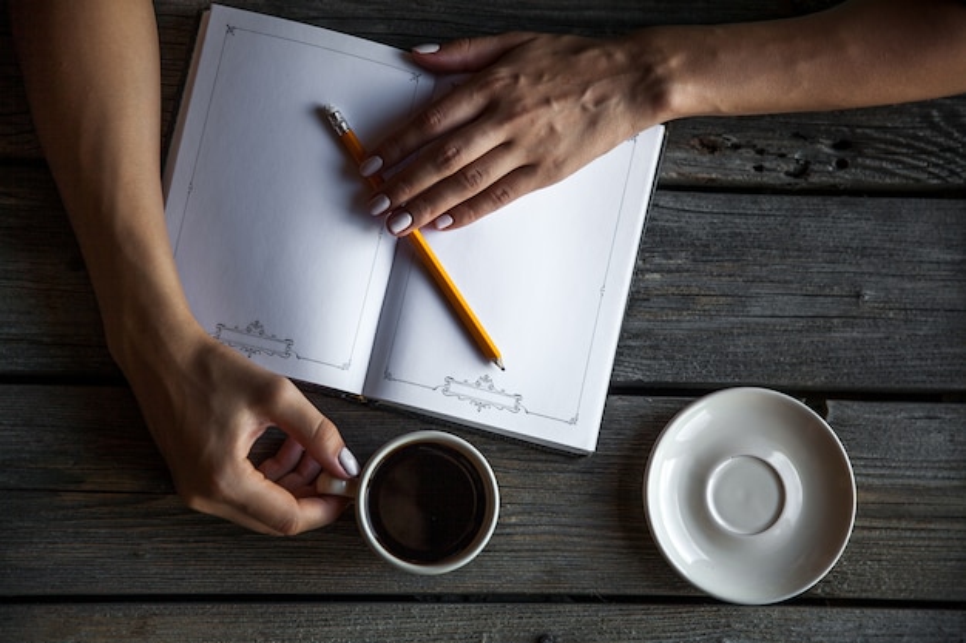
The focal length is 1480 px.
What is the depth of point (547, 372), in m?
0.86
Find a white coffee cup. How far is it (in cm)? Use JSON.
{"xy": [423, 501], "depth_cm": 83.9}
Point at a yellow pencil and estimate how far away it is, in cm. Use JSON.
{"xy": [422, 250], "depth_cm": 85.3}
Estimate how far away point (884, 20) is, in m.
0.86
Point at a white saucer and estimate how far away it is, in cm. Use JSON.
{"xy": [750, 495], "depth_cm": 86.6}
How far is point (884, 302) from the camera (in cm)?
90.3
